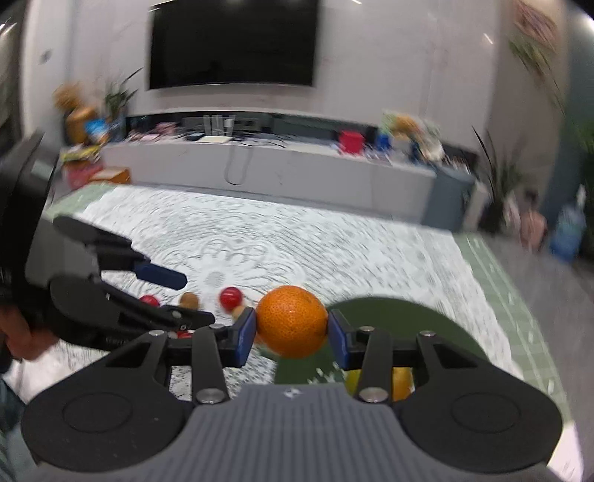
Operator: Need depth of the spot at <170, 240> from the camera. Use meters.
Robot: Around 0.471 meters
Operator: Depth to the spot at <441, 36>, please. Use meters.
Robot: Around 1.189 meters
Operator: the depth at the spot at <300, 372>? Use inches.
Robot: Around 9.2 inches
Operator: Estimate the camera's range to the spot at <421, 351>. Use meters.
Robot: Around 0.076 meters
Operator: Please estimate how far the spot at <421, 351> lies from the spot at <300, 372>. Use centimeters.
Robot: Around 17.9 centimeters
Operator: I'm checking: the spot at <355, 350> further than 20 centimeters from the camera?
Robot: Nope
